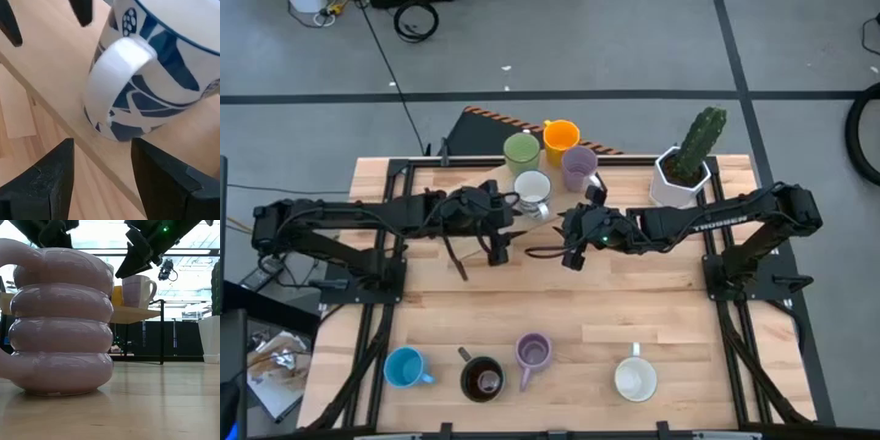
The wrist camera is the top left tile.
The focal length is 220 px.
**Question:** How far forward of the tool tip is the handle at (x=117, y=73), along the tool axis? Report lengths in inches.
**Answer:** 0.5

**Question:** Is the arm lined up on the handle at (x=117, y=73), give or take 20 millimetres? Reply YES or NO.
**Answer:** NO

